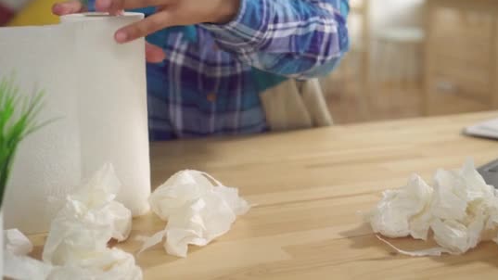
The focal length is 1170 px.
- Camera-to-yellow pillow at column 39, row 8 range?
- 378 cm
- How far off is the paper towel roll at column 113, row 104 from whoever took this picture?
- 140 cm
